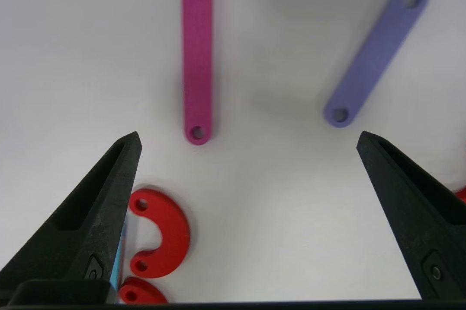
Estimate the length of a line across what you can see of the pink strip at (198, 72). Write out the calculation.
Actual span ≈ 1.8 cm
Endpoints: (183, 72), (212, 72)
Apparent span = 212 - 183 = 29 px
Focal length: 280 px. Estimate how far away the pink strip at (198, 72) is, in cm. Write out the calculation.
Distance = focal length × actual span / apparent span = 280 × 1.8 / 29 = 17.4 cm
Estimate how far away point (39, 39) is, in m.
0.189
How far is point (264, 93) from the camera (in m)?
0.181
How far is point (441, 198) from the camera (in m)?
0.083
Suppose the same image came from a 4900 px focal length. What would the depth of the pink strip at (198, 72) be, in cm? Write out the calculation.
Distance = focal length × actual span / apparent span = 4900 × 1.8 / 29 = 304.1 cm
